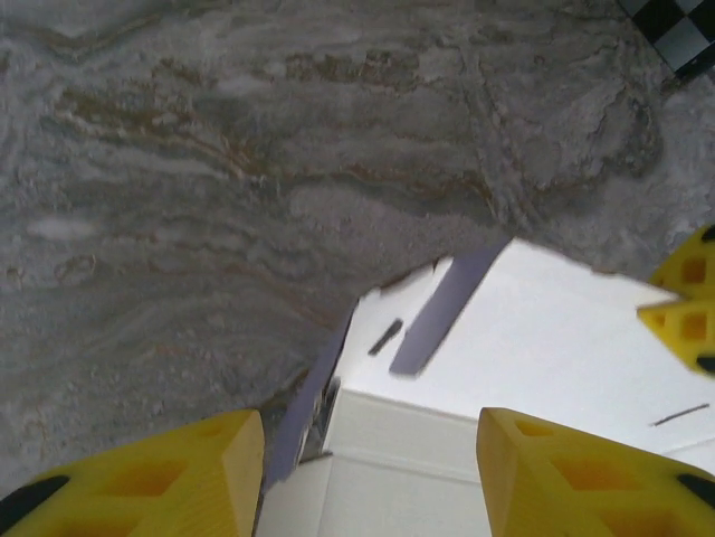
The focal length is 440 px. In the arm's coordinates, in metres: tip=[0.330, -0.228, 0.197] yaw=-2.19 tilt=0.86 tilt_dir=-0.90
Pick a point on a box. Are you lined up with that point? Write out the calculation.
Box: pixel (559, 336)
Going straight down, the gripper lands at: (303, 436)
Error right in the image: about 0.110 m
Error up in the image: about 0.043 m
Image right, in the arm's axes = (cos(yaw), sin(yaw)) = (cos(-2.19), sin(-2.19)) = (-0.580, -0.814)
Image up, in the arm's axes = (-sin(yaw), cos(yaw)) = (0.814, -0.580)
Move = error right * image right + error up * image up = 0.110 * (-0.580, -0.814) + 0.043 * (0.814, -0.580) = (-0.029, -0.114) m
Target = tip + move = (0.330, -0.228) + (-0.029, -0.114) = (0.301, -0.342) m
Distance to move = sqrt((-0.029)^2 + (-0.114)^2) = 0.118 m
Lined up (within 0.02 m)? 0.118 >= 0.02, so no
